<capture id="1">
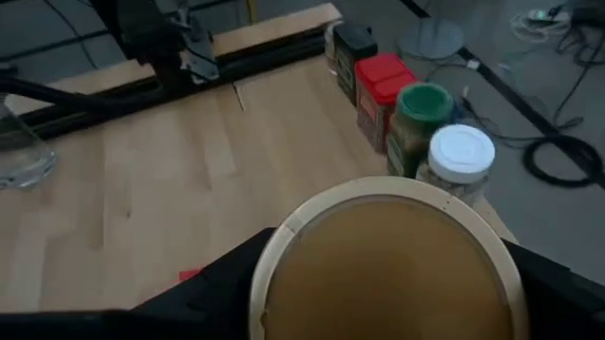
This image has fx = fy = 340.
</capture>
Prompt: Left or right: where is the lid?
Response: Right

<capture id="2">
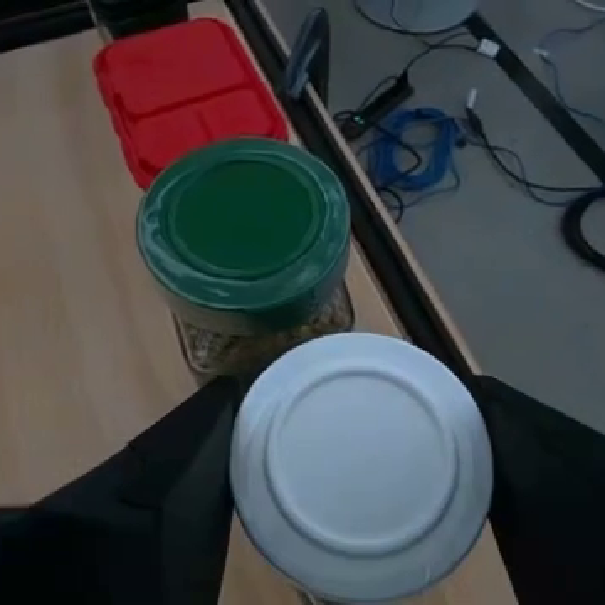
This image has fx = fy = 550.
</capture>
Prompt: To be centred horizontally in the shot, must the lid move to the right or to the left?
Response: Right

